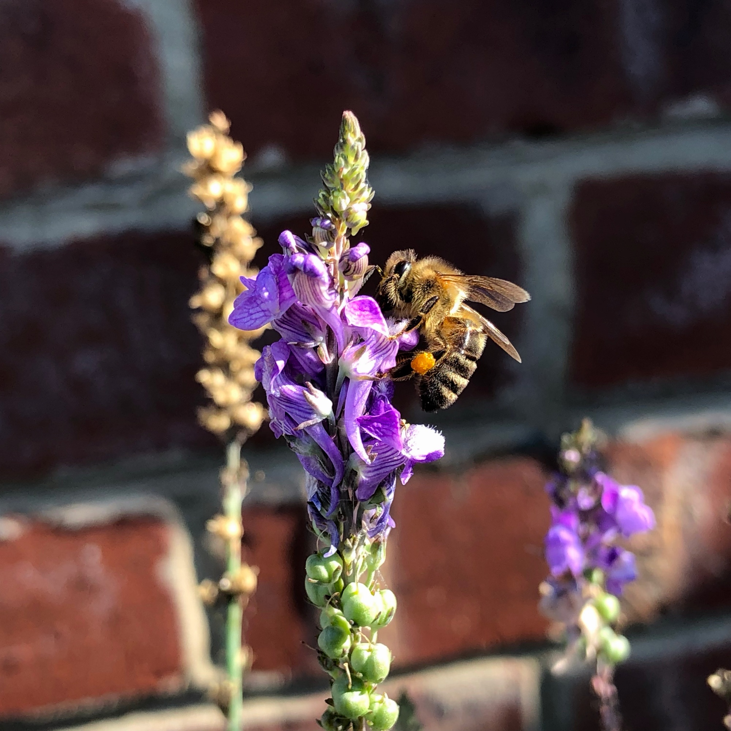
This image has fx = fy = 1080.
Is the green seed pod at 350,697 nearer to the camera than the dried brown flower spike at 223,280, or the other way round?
green seed pod
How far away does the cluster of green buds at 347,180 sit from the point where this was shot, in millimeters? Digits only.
83
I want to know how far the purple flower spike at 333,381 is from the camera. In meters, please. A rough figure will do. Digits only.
0.09
